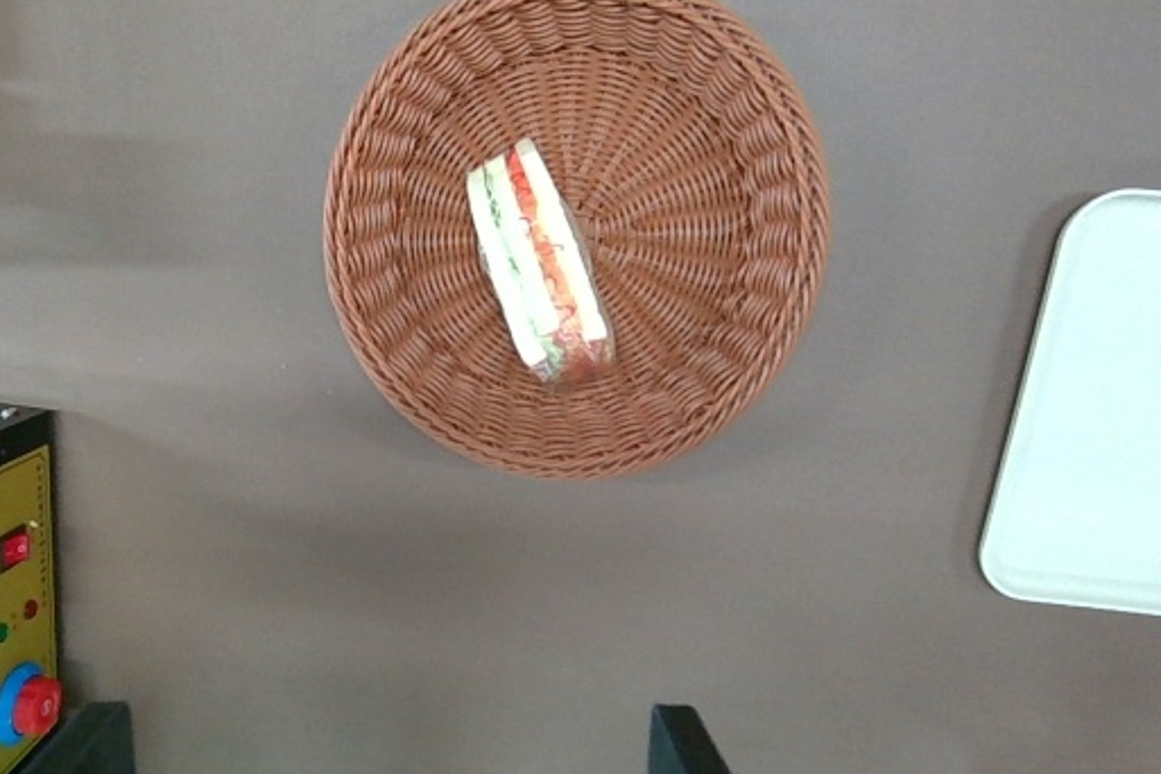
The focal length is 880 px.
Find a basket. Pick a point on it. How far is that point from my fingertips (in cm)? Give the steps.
Where the fingertips would meet: pixel (398, 718), depth ≈ 16.3 cm
Basket: pixel (671, 125), depth ≈ 52.8 cm
Forward = object depth - fingertip depth = 52.8 - 16.3 = 36.5 cm
Right of the fingertips ≈ 13.7 cm
Down from the fingertips ≈ -24.0 cm
Straight-line distance = √(forward² + right² + down²) = √(36.5² + 13.7² + (-24.0)²) = 45.8 cm
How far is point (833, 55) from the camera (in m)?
0.518
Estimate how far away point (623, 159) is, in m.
0.534
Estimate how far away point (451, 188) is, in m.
0.552
